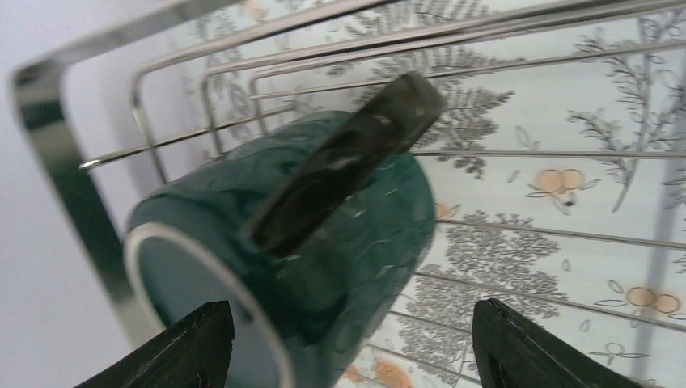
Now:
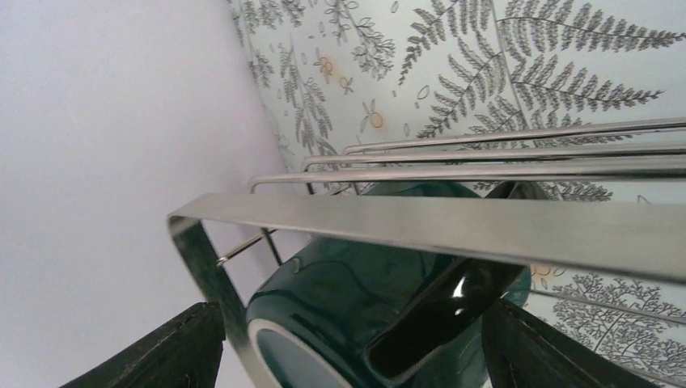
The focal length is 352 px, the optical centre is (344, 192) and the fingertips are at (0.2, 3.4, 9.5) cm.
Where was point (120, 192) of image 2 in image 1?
out of view
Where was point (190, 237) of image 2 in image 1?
[44, 114]
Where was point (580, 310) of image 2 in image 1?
[468, 252]
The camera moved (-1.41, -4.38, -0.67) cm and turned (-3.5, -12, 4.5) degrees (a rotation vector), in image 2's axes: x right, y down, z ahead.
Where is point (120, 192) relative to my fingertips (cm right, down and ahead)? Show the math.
Same point in image 1: out of view, so can't triangulate
Depth by eye ~ 18.8 cm
Right of the camera = (x - centre x) * depth / focal length = (120 - 344) * 18.8 / 352 = -12.0 cm
Down from the camera = (y - centre y) * depth / focal length = (192 - 192) * 18.8 / 352 = 0.0 cm
Offset = (right, down, depth) - fingertips = (-12.0, 0.0, 18.8) - (0.2, 3.4, 9.5) = (-12.2, -3.4, 9.3) cm
Between the fingers? no
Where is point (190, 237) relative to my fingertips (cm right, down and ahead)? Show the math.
Same point in image 1: (44, 114)
Lens distortion: small
Corrected for the turn = (44, 114) rotated by (3.5, 12, -4.5) degrees = (146, 122)
Parallax in y = 122 - 237 = -115 px
Pixels from centre = 122 - 192 = -70 px
Depth = (focal length * move down - pixels from centre * move ahead) / parallax = (352 * (-4.38) - (-70) * (-0.67)) / (-115) = (-1541.76 - 46.9) / (-115) = -1588.66 / (-115) = 13.8 cm
Right of the camera = (x - centre x) * depth / focal length = (190 - 344) * 13.8 / 352 = -6.0 cm
Down from the camera = (y - centre y) * depth / focal length = (237 - 192) * 13.8 / 352 = 1.8 cm
Offset = (right, down, depth) - fingertips = (-6.0, 1.8, 13.8) - (0.2, 3.4, 9.5) = (-6.2, -1.6, 4.3) cm
Between the fingers? no
